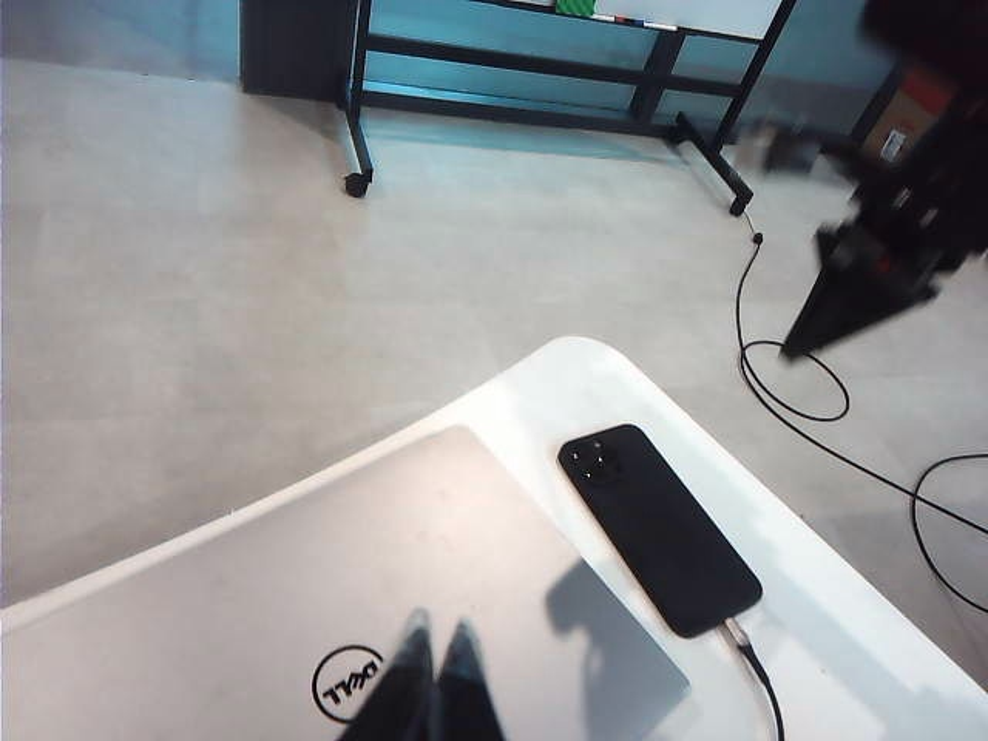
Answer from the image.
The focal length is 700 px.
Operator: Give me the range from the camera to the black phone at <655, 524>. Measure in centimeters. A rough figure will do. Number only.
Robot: 49
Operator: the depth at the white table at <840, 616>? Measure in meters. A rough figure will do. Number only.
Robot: 0.50
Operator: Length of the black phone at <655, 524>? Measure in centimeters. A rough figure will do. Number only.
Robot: 16
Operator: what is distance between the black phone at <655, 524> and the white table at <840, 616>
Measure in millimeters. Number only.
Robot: 147
